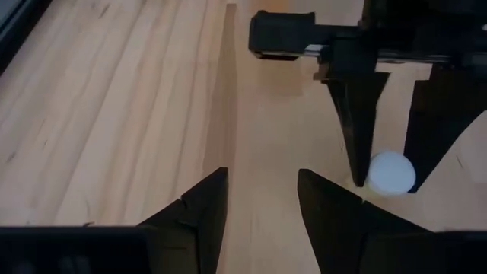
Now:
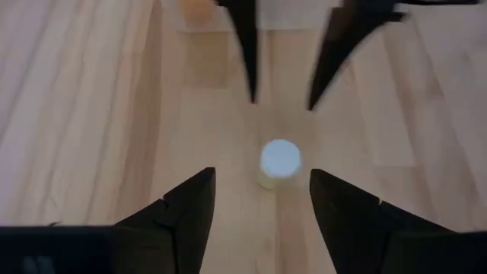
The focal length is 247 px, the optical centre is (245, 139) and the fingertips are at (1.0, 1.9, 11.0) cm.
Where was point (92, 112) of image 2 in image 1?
[169, 117]
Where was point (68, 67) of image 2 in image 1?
[148, 75]
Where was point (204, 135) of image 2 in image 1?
[282, 145]
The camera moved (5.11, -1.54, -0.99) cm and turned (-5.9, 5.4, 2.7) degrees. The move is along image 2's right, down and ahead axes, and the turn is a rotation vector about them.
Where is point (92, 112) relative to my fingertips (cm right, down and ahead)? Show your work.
Match in image 1: (169, 117)
Lens distortion: small
With the camera's turn undone = (169, 117) rotated by (5.9, -5.4, -2.7) degrees = (140, 94)
Disparity in x = 140 − 92 = 48 px
Pixels from centre = 140 − 245 = -105 px
Depth = (focal length × move right − pixels from centre × move ahead) ÷ disparity = (247 × 5.11 − (-105) × (-0.99)) ÷ 48 = (1262.17 − 103.95) ÷ 48 = 1158.22 ÷ 48 = 24.1 cm
Right of the camera = (x − centre x) × depth ÷ focal length = (92 − 245) × 24.1 ÷ 247 = -14.9 cm
Down from the camera = (y − centre y) × depth ÷ focal length = (112 − 139) × 24.1 ÷ 247 = -2.6 cm
Offset = (right, down, depth) − fingertips = (-14.9, -2.6, 24.1) − (1.0, 1.9, 11.0) = (-15.9, -4.5, 13.1) cm
If I closed now, would that point be between the fingertips? no
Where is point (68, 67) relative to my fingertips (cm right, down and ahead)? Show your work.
Match in image 1: (148, 75)
Lens distortion: small
With the camera's turn undone = (148, 75) rotated by (5.9, -5.4, -2.7) degrees = (112, 49)
Disparity in x = 112 − 68 = 44 px
Pixels from centre = 112 − 245 = -133 px
Depth = (focal length × move right − pixels from centre × move ahead) ÷ disparity = (247 × 5.11 − (-133) × (-0.99)) ÷ 44 = (1262.17 − 131.67) ÷ 44 = 1130.5 ÷ 44 = 25.7 cm
Right of the camera ≈ -18.6 cm
Down from the camera ≈ -7.6 cm
Offset = (right, down, depth) − fingertips = (-18.6, -7.6, 25.7) − (1.0, 1.9, 11.0) = (-19.6, -9.5, 14.7) cm
If I closed now, would that point be between the fingertips? no
